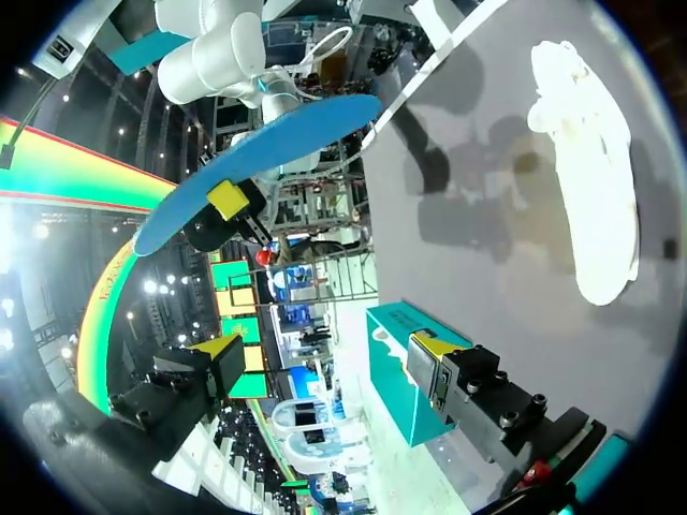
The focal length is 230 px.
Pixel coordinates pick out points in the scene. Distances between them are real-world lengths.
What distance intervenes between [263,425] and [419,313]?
290.07 inches

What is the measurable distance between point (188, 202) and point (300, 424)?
21.469 ft

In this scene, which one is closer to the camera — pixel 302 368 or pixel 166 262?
pixel 166 262

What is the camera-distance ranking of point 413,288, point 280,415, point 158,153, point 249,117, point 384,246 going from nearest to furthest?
1. point 413,288
2. point 384,246
3. point 249,117
4. point 158,153
5. point 280,415

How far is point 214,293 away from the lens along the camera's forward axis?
20.304 ft

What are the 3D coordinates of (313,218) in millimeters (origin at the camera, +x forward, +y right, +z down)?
(2346, -235, -404)

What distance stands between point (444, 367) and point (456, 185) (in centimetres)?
43.7

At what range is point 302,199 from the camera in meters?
2.299

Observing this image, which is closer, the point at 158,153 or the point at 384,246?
the point at 384,246

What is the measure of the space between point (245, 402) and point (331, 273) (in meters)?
5.051

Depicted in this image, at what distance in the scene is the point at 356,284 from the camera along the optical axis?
4081mm

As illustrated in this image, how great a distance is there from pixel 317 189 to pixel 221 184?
7.684 feet

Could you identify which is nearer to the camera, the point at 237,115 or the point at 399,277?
the point at 399,277

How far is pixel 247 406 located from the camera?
5546 mm

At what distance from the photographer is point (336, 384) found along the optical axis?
17.845 ft

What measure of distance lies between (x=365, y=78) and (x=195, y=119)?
5.380 meters

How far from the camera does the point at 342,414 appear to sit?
4.943m

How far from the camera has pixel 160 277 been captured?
13.835 ft

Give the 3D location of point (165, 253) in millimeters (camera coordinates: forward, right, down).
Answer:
(4445, -4193, -80)

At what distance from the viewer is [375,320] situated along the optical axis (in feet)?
2.102

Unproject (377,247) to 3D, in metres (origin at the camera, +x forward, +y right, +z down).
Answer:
(0.951, 0.173, -0.041)

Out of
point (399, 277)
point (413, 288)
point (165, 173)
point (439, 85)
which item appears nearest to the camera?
point (439, 85)

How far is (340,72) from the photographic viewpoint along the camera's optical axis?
2608 millimetres
